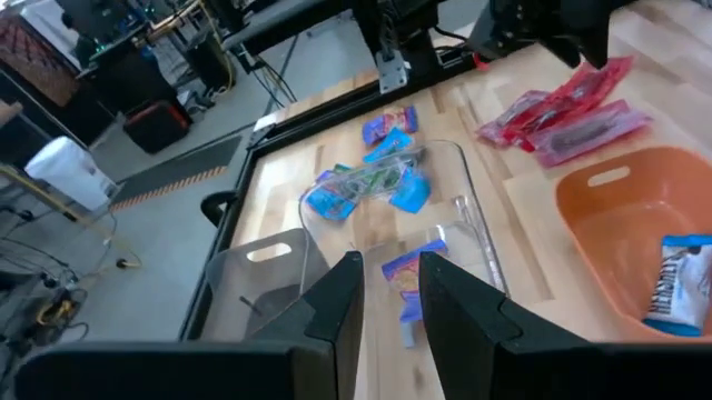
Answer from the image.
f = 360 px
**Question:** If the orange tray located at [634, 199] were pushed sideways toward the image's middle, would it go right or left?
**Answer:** left

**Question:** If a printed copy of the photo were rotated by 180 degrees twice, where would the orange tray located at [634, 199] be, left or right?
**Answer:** right

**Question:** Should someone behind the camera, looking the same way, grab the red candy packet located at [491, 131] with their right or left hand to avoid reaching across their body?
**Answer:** right

